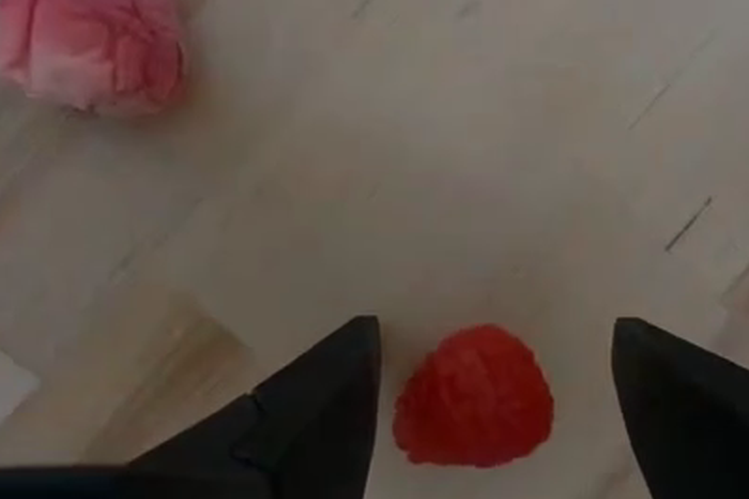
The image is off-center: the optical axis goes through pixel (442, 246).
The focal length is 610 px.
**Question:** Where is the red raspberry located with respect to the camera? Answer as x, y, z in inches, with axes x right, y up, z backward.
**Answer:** (0.2, -1.0, -4.1)

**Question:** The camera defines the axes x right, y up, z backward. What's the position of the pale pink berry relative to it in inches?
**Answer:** (-1.9, 1.1, -3.2)

